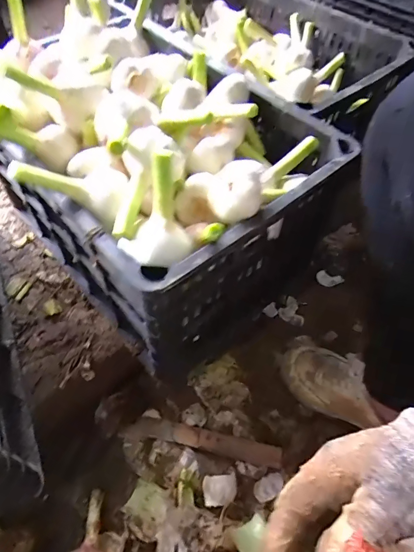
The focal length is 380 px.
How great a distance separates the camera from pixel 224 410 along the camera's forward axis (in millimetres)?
571

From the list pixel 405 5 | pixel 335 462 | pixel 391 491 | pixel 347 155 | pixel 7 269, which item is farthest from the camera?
pixel 405 5

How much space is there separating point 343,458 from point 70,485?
0.414m

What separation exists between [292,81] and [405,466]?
24.11 inches

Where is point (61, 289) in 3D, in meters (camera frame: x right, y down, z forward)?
(-0.214, 0.020, 0.550)

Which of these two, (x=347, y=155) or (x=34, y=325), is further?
(x=34, y=325)

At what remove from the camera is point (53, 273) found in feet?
1.841

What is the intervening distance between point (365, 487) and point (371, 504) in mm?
11

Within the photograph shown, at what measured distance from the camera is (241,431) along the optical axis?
1.814 ft

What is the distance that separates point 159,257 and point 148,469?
34.9cm

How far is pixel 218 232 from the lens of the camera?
0.969 feet

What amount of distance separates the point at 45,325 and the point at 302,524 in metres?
0.409

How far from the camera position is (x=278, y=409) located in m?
0.576

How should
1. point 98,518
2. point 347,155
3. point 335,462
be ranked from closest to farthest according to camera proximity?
point 335,462
point 347,155
point 98,518

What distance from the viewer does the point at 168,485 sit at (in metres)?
0.498

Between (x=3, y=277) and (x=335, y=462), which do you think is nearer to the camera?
(x=335, y=462)

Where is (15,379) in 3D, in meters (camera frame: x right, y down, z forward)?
(-0.239, 0.129, 0.468)

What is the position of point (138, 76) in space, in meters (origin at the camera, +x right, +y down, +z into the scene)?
(-0.076, -0.223, 0.420)

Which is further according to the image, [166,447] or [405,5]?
[405,5]

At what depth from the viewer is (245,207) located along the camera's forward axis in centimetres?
32.9

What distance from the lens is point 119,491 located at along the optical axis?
0.504 meters

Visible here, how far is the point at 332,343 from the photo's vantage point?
2.097 feet
